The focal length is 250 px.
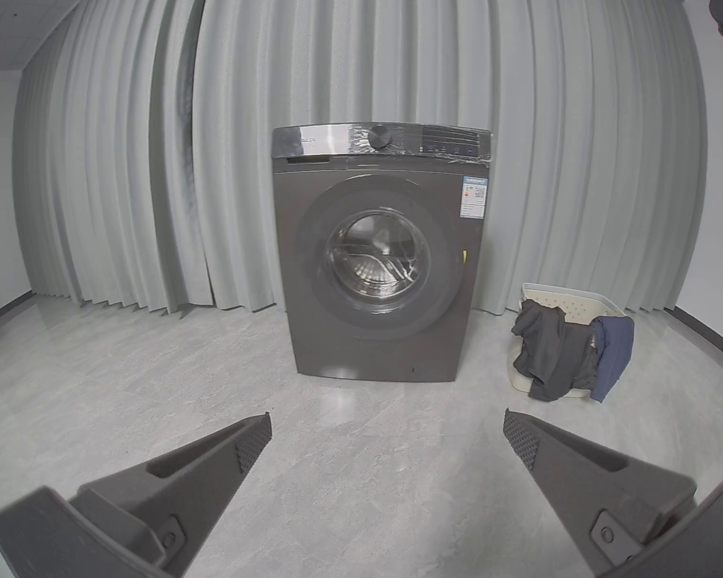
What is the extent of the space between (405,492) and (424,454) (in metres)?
0.126

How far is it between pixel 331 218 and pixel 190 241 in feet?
3.469

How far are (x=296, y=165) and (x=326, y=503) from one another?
0.857m

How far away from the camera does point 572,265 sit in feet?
3.912

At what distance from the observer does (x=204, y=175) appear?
111.5 cm

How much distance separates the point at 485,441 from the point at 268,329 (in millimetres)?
1074

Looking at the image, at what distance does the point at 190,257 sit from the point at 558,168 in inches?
80.31

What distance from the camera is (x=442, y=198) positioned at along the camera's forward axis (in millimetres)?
607

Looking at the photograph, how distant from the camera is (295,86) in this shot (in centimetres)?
97.8

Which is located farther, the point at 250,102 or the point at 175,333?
the point at 175,333

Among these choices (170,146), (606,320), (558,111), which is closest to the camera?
(606,320)

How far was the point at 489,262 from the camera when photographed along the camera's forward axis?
48.95 inches

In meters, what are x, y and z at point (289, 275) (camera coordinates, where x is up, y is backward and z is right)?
(0.041, -0.746, -0.218)

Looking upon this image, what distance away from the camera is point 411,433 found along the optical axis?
671 mm

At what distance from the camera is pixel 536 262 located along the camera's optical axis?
1.150 metres

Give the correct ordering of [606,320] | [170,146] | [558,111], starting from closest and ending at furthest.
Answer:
[606,320] < [558,111] < [170,146]

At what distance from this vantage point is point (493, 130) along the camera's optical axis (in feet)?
3.163

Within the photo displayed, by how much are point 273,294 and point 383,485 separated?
1158 millimetres

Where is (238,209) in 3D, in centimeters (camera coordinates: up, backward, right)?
(39.9, -117.1, -62.7)

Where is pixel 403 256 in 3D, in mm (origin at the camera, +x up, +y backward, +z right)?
(91, -680, 117)

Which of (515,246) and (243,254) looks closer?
(515,246)

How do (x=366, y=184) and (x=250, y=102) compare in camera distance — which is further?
(x=250, y=102)

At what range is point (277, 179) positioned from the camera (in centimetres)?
64.0
